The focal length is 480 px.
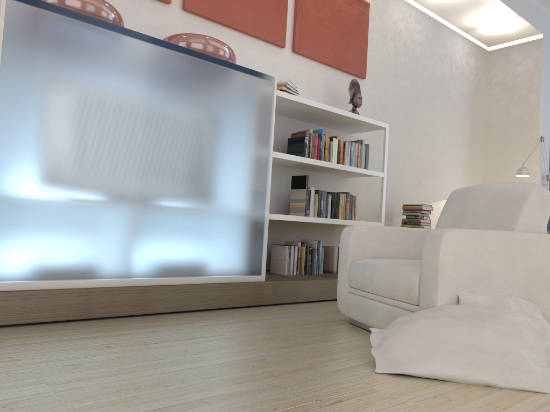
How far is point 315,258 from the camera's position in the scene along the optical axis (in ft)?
12.8

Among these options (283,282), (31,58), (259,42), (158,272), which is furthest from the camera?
(259,42)

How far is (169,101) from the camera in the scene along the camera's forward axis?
2.74 metres

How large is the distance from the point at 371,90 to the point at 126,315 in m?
3.55

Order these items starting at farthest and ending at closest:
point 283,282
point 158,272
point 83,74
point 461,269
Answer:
point 283,282 > point 158,272 > point 83,74 > point 461,269

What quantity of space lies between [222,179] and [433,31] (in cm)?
407

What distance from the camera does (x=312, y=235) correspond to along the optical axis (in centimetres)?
446

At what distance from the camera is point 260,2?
13.1 ft

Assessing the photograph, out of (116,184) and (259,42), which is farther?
(259,42)

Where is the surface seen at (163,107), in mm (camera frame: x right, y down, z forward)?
(-635, -564, 2720)

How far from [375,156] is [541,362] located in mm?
3409

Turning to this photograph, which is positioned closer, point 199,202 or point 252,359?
point 252,359

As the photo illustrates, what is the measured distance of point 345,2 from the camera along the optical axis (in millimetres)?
4690

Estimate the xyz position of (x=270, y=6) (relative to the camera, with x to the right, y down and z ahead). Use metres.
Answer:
(-0.04, -1.70, 4.06)

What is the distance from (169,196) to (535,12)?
5.60 metres

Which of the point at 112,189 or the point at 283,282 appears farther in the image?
the point at 283,282

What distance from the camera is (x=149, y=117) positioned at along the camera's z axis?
266cm

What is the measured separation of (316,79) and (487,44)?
11.5 feet

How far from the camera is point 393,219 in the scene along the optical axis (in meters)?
5.27

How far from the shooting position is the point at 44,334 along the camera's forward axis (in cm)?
210

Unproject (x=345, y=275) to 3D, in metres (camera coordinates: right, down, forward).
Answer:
(0.42, 0.41, 2.79)

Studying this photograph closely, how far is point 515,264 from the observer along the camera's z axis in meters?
2.20

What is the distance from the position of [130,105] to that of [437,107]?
171 inches
